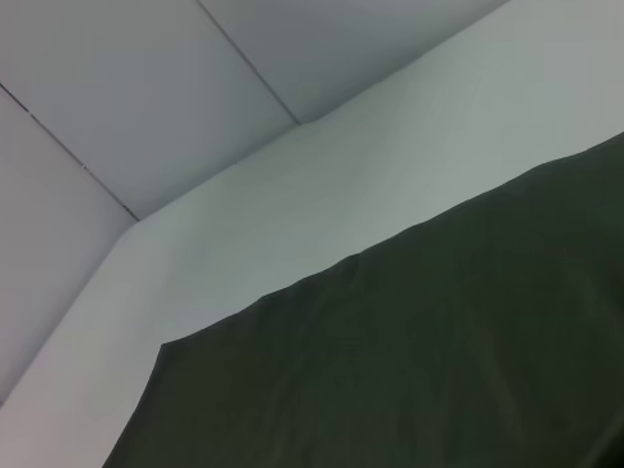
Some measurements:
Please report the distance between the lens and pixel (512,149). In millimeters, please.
614 millimetres.
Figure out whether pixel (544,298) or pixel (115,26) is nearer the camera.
Pixel (544,298).
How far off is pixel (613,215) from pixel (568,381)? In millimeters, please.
128 millimetres.
